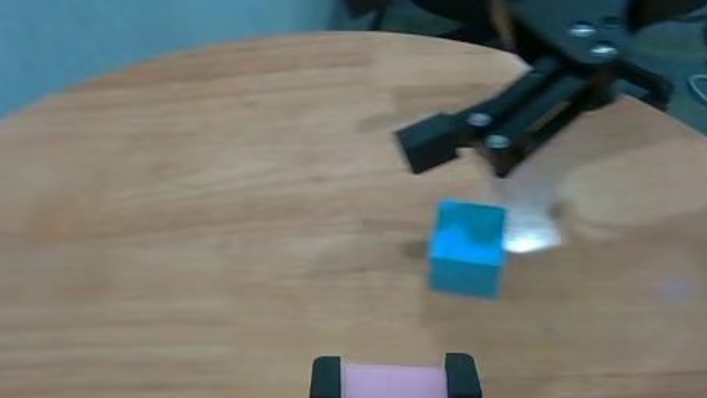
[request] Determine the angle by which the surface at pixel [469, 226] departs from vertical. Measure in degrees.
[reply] 89
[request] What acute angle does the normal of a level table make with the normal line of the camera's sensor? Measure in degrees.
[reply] 36
